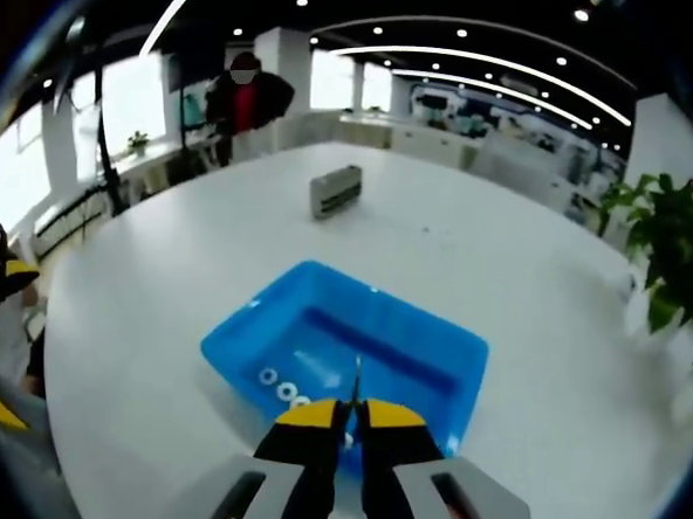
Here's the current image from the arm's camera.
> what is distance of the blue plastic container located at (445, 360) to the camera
17.5 centimetres.
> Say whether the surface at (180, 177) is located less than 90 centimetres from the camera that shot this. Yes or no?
No.
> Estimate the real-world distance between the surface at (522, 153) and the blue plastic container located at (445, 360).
152.2 centimetres.
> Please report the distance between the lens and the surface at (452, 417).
12.5 centimetres.
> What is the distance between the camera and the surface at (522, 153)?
110.5 centimetres.
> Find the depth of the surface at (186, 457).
11.1 centimetres.
